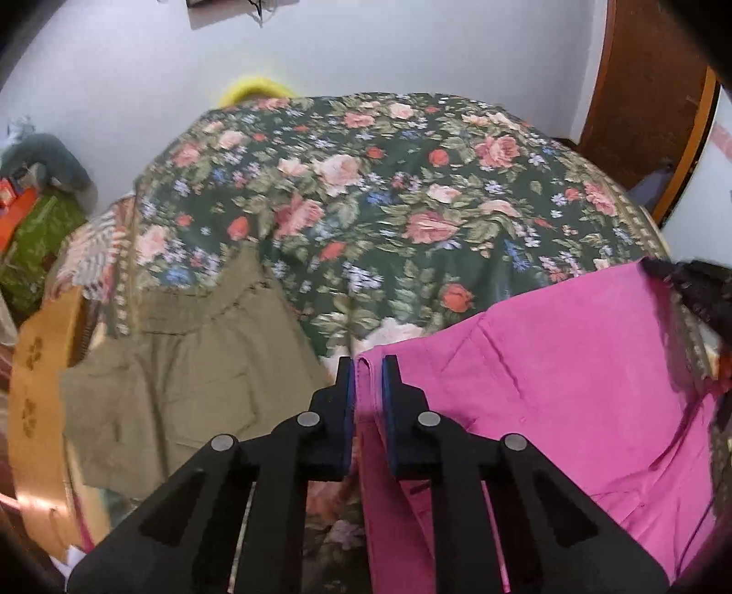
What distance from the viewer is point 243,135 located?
0.316 meters

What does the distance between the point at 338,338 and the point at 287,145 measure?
0.268 m

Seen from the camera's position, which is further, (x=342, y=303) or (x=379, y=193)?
(x=379, y=193)

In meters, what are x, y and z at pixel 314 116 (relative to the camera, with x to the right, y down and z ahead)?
(-0.084, -0.280, 0.373)

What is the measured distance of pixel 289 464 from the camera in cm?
5.7

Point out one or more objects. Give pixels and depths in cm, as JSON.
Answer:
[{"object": "olive garment", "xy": [183, 374], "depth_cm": 21.0}, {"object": "pink pants", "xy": [549, 389], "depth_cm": 11.8}]

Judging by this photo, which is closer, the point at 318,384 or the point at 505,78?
the point at 318,384

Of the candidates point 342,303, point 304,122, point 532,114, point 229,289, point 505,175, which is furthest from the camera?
point 532,114

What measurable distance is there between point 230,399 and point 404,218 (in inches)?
8.81

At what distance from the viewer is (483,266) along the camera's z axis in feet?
0.532

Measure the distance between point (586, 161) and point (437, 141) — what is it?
0.233 meters

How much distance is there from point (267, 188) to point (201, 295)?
0.139m

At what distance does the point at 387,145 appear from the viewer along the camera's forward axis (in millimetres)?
328

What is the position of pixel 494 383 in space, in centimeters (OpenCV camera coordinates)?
(6.1, 4.3, 12.0)

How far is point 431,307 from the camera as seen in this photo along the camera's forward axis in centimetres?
14.7

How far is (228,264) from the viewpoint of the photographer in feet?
0.794

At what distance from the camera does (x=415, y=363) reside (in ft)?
0.405

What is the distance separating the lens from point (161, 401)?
19.9 centimetres
